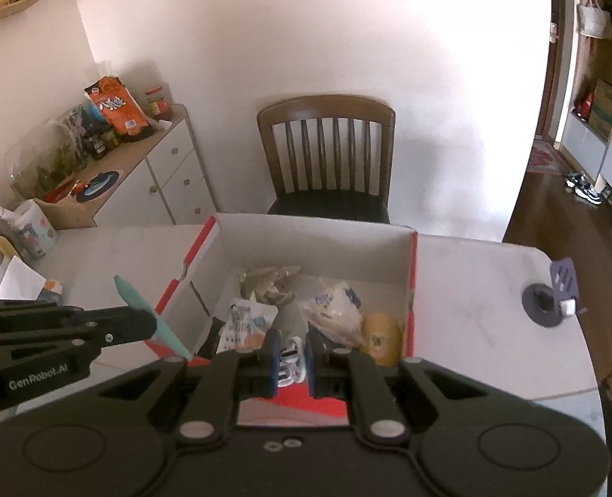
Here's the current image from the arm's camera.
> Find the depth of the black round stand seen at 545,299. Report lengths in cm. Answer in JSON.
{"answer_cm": 36.6}
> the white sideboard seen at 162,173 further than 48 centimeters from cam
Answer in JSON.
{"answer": true}
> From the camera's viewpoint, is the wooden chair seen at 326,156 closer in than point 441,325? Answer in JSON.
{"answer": false}
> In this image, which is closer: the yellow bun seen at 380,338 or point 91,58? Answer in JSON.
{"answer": "yellow bun seen at 380,338"}
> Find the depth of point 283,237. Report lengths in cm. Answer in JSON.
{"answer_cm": 41.6}
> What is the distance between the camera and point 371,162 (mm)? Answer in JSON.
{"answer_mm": 1044}
